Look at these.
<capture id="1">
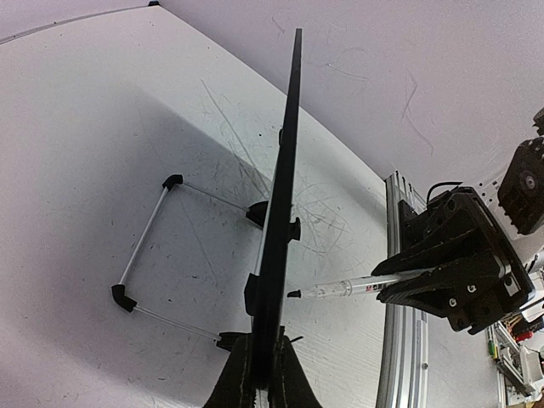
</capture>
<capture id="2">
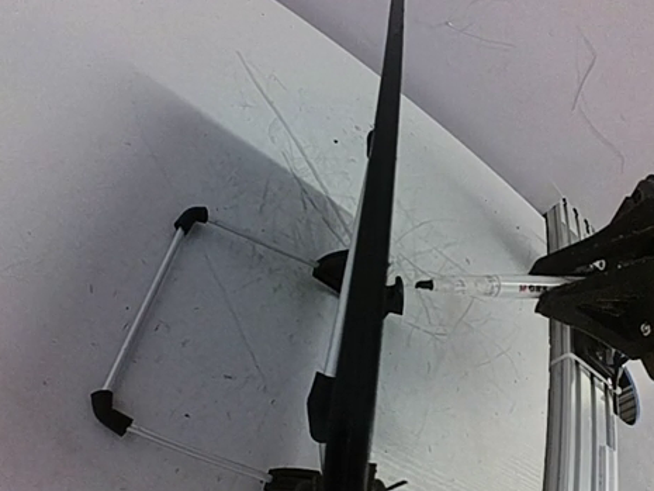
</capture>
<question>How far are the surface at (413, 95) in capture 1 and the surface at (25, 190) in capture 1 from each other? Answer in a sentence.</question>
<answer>Measured point to point, the surface at (413, 95) in capture 1 and the surface at (25, 190) in capture 1 are 679 millimeters apart.</answer>
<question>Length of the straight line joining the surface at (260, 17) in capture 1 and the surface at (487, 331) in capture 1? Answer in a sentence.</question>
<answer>A string stretched from the surface at (260, 17) in capture 1 to the surface at (487, 331) in capture 1 would measure 1003 millimeters.</answer>
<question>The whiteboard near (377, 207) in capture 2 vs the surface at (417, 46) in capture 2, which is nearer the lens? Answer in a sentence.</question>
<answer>Between the whiteboard near (377, 207) in capture 2 and the surface at (417, 46) in capture 2, the lens is nearest to the whiteboard near (377, 207) in capture 2.</answer>
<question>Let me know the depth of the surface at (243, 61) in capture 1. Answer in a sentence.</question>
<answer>The camera is separated from the surface at (243, 61) in capture 1 by 621 millimeters.</answer>
